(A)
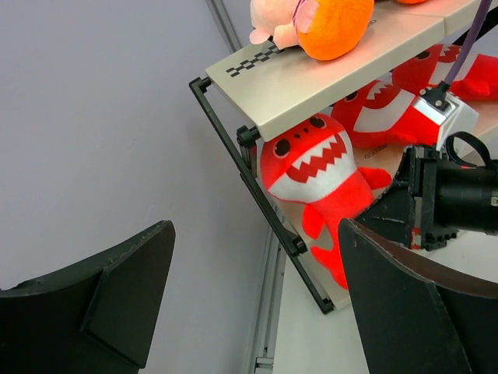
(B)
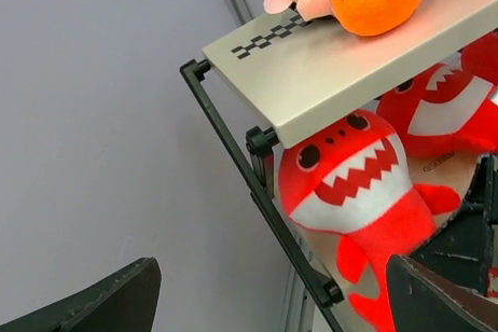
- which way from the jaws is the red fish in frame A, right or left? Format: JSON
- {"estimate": "right"}
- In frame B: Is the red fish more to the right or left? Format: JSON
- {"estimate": "right"}
